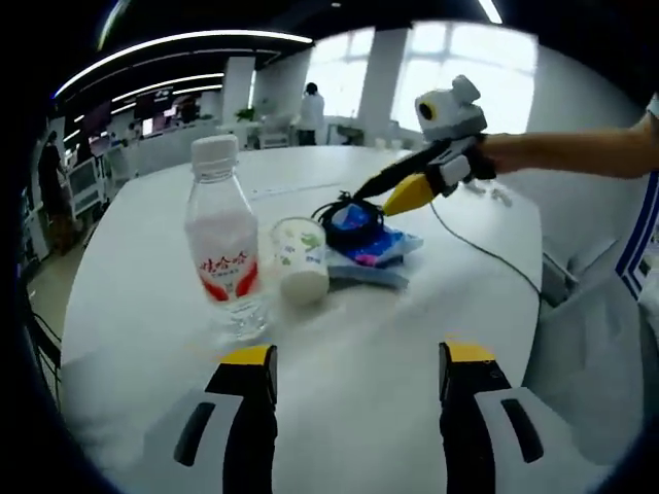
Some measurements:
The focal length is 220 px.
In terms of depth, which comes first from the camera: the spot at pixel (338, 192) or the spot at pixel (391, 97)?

spot at pixel (338, 192)

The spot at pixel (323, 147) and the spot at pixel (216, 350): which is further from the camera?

spot at pixel (323, 147)

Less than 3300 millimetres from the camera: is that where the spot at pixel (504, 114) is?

Yes

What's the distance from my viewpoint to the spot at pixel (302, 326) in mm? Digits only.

213

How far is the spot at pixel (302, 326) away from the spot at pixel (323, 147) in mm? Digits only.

1109

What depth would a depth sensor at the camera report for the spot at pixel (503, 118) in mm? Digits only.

1564

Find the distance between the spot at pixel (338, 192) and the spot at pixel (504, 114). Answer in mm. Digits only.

2340

